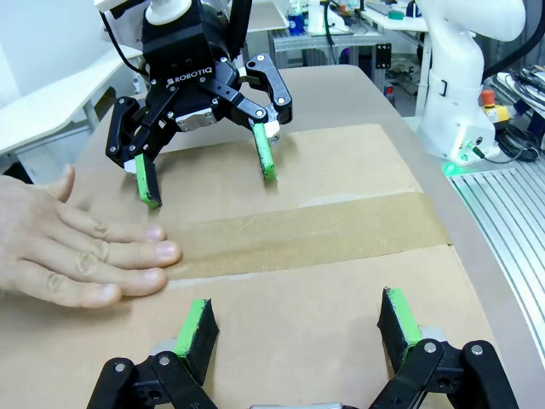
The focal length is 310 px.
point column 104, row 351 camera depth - 5 inches
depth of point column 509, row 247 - 17 inches
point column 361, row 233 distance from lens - 7 inches
